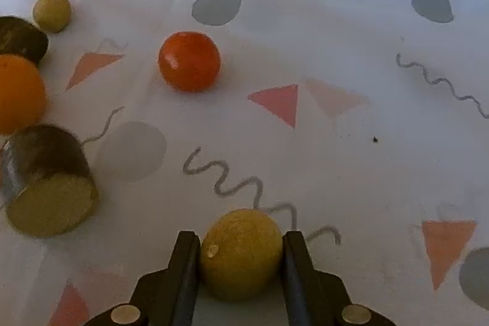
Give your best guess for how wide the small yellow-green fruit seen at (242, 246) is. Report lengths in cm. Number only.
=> 2.4
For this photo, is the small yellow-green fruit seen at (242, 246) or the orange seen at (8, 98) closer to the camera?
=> small yellow-green fruit
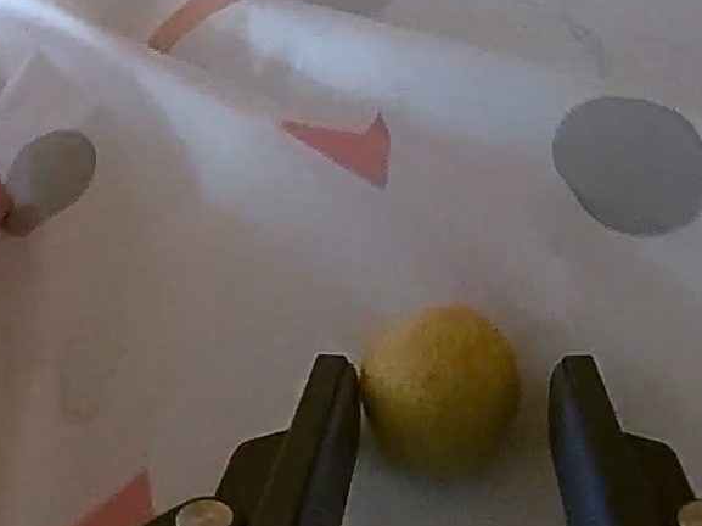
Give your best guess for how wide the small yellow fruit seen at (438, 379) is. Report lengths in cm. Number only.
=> 2.5
